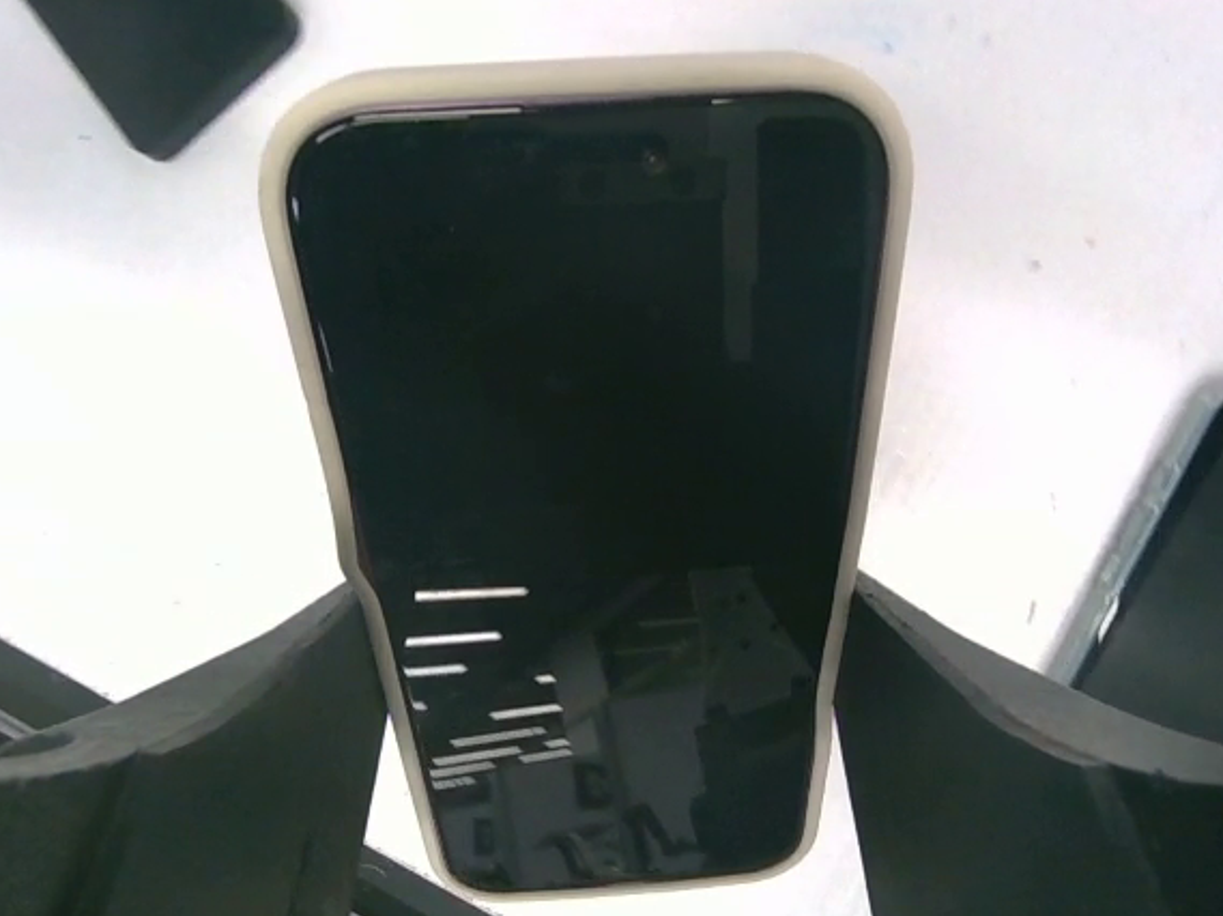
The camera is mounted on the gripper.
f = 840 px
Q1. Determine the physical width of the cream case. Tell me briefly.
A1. Maybe 73 millimeters.

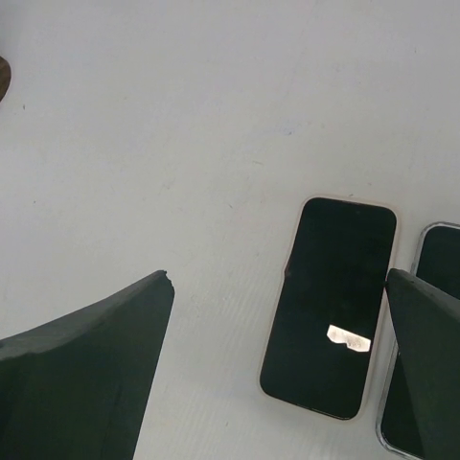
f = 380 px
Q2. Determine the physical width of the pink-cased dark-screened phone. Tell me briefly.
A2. Maybe 69 millimeters.

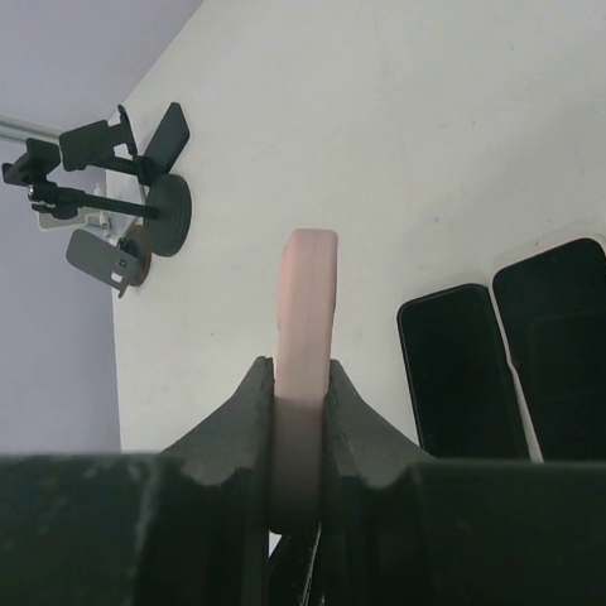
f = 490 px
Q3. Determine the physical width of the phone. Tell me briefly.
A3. Maybe 12 millimeters.

